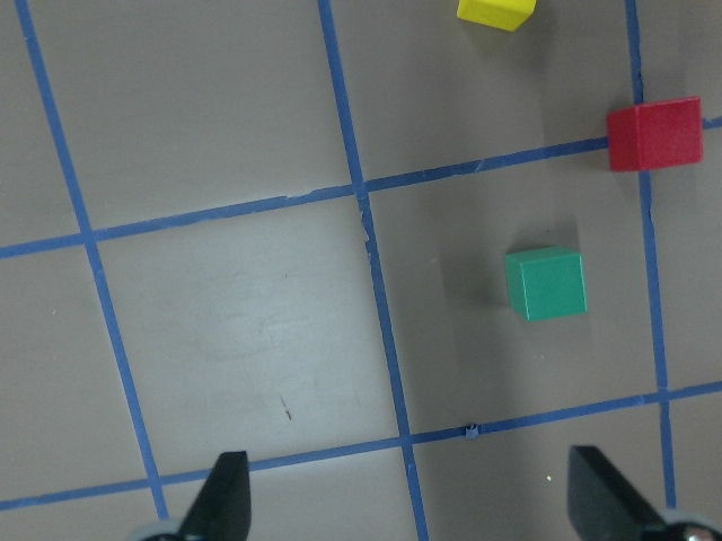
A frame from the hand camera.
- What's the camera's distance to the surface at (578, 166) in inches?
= 18.0
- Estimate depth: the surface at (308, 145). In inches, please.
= 17.8
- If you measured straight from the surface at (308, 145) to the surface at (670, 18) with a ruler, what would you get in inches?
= 12.8
